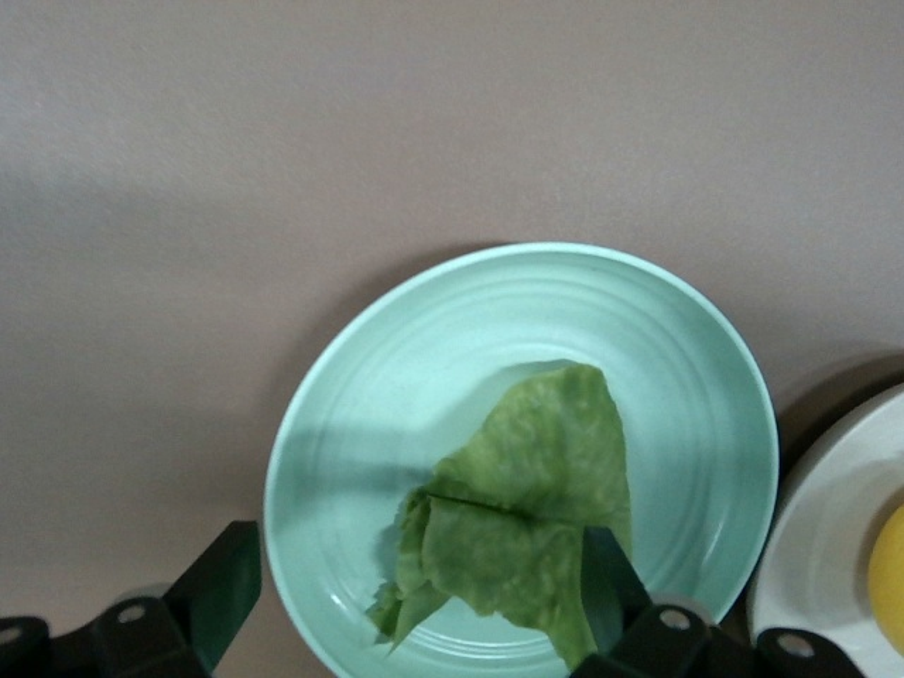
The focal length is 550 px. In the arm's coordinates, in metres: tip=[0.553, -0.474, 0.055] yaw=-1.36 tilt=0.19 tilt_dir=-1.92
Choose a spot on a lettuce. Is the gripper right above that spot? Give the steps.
Lettuce: at (497, 521)
Where the gripper would land: (409, 480)
Error right in the picture ≈ 0.032 m
Error up in the picture ≈ -0.014 m
Picture right, in the arm's axes = (cos(yaw), sin(yaw)) = (cos(-1.36), sin(-1.36)) = (0.209, -0.978)
Picture up, in the arm's axes = (-sin(yaw), cos(yaw)) = (0.978, 0.209)
Move = error right × picture right + error up × picture up = 0.032 × (0.209, -0.978) + (-0.014) × (0.978, 0.209) = (-0.007, -0.034) m
New position = tip + move = (0.553, -0.474) + (-0.007, -0.034) = (0.546, -0.508) m
Length of the move = √((-0.007)² + (-0.034)²) = 0.035 m
Lined up (within 0.02 m)? 0.035 ≥ 0.02, so no
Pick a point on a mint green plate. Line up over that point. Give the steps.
Mint green plate: at (400, 389)
Where the gripper would land: (409, 480)
Error right in the picture ≈ -0.001 m
Error up in the picture ≈ 0.037 m
Picture right, in the arm's axes = (cos(yaw), sin(yaw)) = (cos(-1.36), sin(-1.36)) = (0.209, -0.978)
Picture up, in the arm's axes = (-sin(yaw), cos(yaw)) = (0.978, 0.209)
Move = error right × picture right + error up × picture up = -0.001 × (0.209, -0.978) + 0.037 × (0.978, 0.209) = (0.036, 0.009) m
New position = tip + move = (0.553, -0.474) + (0.036, 0.009) = (0.589, -0.465) m
Length of the move = √(0.036² + 0.009²) = 0.037 m
Lined up before the move (within 0.02 m)? 0.037 ≥ 0.02, so no
